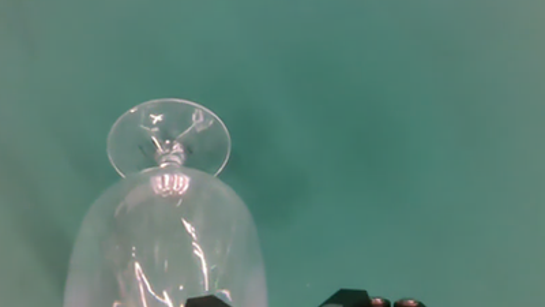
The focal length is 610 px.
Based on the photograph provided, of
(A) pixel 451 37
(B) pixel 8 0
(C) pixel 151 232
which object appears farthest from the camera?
(A) pixel 451 37

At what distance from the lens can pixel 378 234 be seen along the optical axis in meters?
0.385

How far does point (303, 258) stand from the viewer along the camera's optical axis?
38.1 cm

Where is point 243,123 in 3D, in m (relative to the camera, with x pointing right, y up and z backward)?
(-0.018, 0.018, -0.375)

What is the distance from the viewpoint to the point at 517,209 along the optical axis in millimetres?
393

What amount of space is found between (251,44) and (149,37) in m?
0.061

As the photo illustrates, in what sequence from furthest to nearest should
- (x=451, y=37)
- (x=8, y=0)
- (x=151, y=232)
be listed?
(x=451, y=37) → (x=8, y=0) → (x=151, y=232)

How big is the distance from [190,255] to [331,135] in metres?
0.114

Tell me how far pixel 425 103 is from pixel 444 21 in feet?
0.174

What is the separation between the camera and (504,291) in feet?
1.290

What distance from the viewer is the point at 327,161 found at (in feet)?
1.248

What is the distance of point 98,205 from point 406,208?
18.7 centimetres

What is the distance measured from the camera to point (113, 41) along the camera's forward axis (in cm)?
36.6

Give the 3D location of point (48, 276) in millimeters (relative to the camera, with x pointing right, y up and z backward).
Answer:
(-131, -72, -367)

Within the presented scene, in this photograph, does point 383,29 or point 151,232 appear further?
point 383,29

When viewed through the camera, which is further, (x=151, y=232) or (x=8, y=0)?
(x=8, y=0)

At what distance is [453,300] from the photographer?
1.280 feet

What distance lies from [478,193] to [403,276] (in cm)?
7.1

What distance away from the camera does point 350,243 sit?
1.258 ft

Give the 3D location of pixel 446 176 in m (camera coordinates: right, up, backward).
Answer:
(0.110, -0.015, -0.388)

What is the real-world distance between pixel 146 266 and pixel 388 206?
0.152 meters

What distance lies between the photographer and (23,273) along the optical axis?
1.199ft

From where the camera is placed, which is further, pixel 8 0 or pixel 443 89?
pixel 443 89
